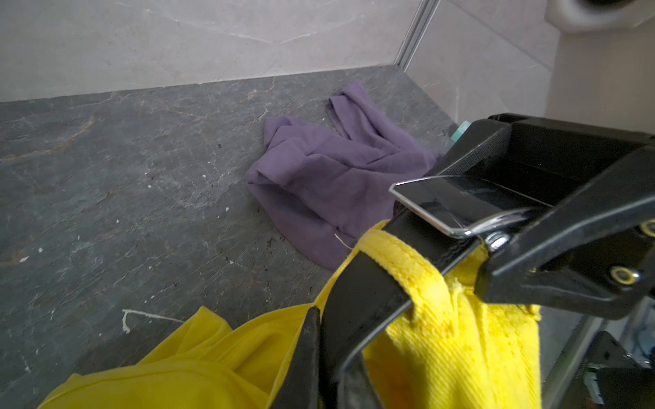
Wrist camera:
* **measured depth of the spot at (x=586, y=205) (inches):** 2.9
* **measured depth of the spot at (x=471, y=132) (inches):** 4.8
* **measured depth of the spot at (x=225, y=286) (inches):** 11.3
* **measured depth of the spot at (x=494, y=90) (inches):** 22.9
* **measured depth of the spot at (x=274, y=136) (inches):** 16.4
